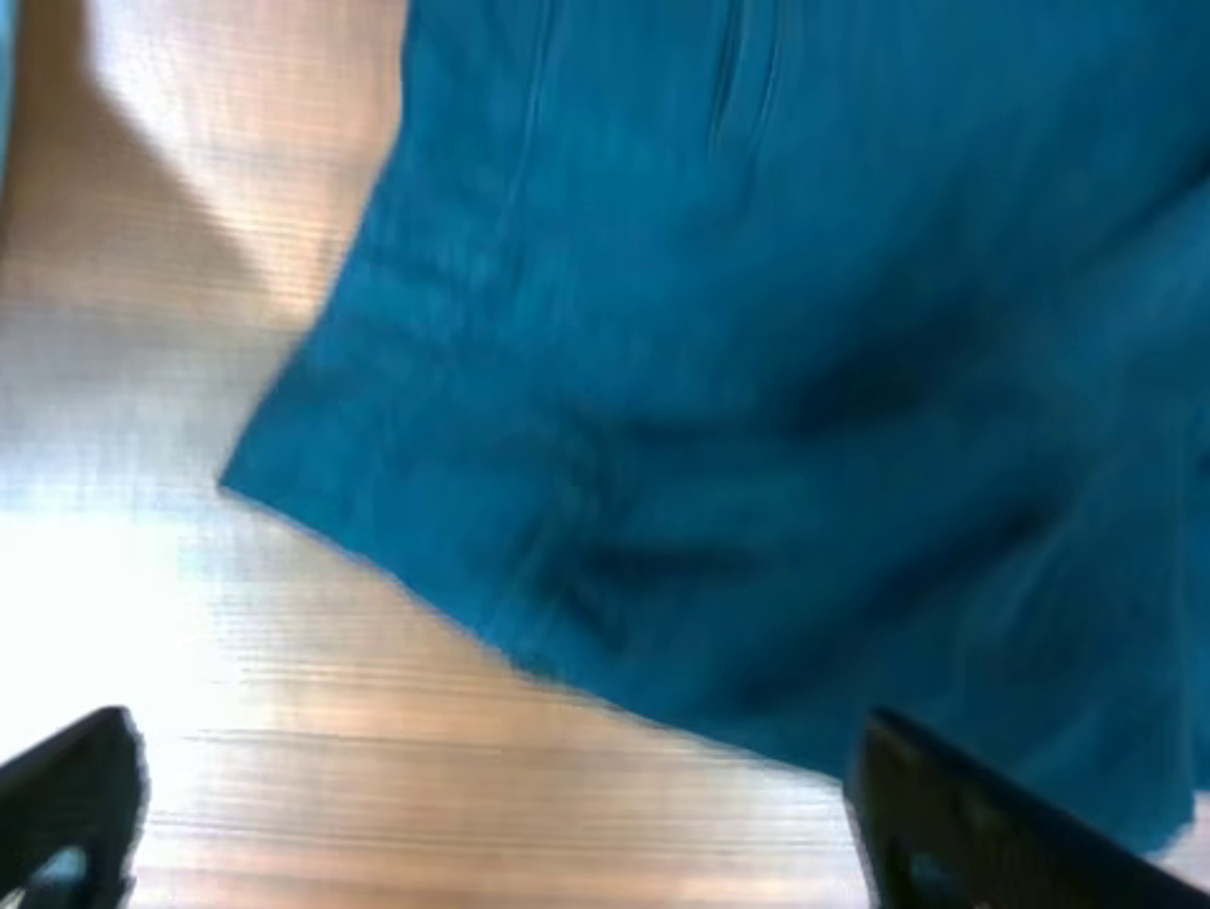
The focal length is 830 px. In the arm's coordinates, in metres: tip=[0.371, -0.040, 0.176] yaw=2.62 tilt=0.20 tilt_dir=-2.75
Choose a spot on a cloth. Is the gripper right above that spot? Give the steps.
Cloth: at (818, 302)
Where the gripper would land: (430, 394)
Offset right in the picture ~ 0.134 m
Offset up in the picture ~ 0.030 m
Picture right, in the arm's axes = (cos(yaw), sin(yaw)) = (cos(2.62), sin(2.62)) = (-0.867, 0.498)
Picture up, in the arm's axes = (-sin(yaw), cos(yaw)) = (-0.498, -0.867)
Move = offset right * picture right + offset up * picture up = 0.134 * (-0.867, 0.498) + 0.030 * (-0.498, -0.867) = (-0.131, 0.041) m
Goal = tip + move = (0.371, -0.040) + (-0.131, 0.041) = (0.240, 0.001) m
Length of the move = sqrt((-0.131)**2 + 0.041**2) = 0.137 m
Lined up (within 0.02 m)? 0.137 >= 0.02, so no
